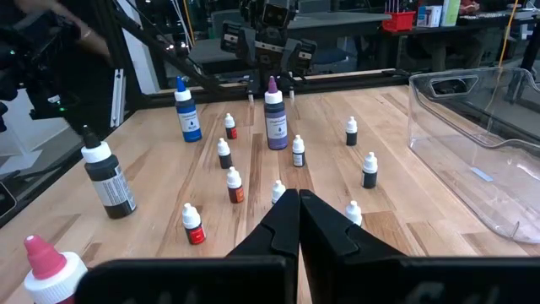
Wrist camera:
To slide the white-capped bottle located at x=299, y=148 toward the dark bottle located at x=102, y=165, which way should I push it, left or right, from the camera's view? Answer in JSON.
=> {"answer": "left"}
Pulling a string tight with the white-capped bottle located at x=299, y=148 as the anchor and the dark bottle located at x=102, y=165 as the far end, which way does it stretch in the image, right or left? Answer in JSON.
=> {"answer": "left"}
